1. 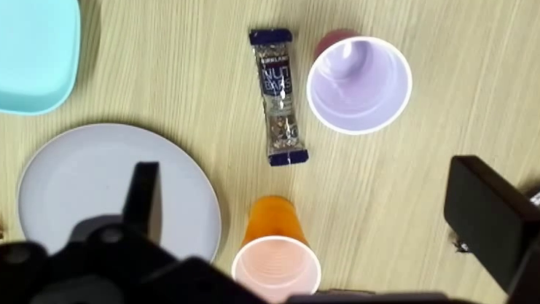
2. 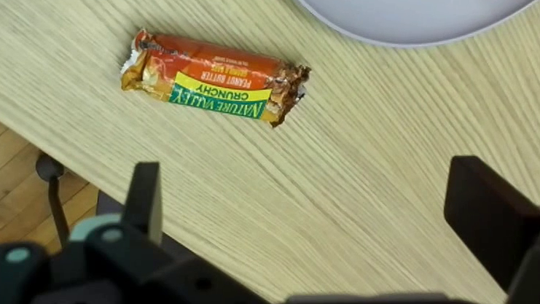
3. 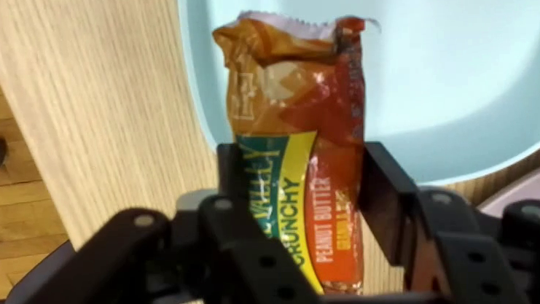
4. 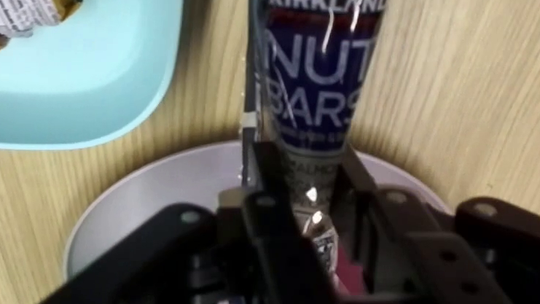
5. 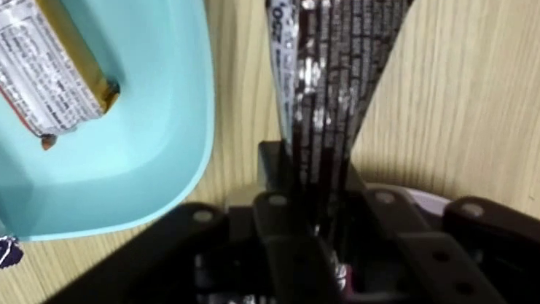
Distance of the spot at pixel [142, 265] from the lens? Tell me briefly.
Approximately 103 millimeters.
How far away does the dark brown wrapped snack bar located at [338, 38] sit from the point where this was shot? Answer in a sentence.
It's about 119 millimeters away.
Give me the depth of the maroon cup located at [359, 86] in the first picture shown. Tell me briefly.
Estimated at 569 millimeters.
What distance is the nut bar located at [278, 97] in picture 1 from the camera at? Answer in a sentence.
Its depth is about 599 millimeters.
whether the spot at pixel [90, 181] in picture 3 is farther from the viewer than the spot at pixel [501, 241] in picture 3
yes
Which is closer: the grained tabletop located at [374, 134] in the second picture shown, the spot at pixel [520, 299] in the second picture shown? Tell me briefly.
the spot at pixel [520, 299] in the second picture shown
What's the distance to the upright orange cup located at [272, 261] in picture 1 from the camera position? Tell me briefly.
Depth: 658 millimeters.
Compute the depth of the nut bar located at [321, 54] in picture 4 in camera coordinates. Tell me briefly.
127 millimeters from the camera.
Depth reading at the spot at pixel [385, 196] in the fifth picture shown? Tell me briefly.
Looks like 136 millimeters.
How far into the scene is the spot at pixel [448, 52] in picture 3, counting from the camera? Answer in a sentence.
It's 271 millimeters away.
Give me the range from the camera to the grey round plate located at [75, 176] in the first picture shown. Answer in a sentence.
The camera is 654 millimeters from the grey round plate located at [75, 176] in the first picture shown.
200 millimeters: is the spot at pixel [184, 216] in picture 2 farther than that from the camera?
yes
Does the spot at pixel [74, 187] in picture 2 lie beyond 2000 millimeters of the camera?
no
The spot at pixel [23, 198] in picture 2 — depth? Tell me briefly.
About 1235 millimeters.
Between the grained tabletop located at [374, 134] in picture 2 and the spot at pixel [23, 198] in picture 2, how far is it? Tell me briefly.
Close to 1055 millimeters.
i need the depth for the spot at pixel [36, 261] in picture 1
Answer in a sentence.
It's about 103 millimeters away.
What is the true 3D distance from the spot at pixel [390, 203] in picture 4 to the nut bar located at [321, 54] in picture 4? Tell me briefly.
~39 millimeters
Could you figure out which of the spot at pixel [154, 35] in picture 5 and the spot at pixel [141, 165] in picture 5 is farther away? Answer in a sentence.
That would be the spot at pixel [141, 165] in picture 5.
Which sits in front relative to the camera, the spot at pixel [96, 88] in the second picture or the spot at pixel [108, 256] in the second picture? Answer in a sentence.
It's the spot at pixel [108, 256] in the second picture.
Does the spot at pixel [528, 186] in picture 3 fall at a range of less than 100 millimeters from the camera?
no
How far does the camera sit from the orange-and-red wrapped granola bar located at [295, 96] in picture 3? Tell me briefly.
Maybe 149 millimeters.
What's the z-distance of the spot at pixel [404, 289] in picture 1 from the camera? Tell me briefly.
719 millimeters or so.
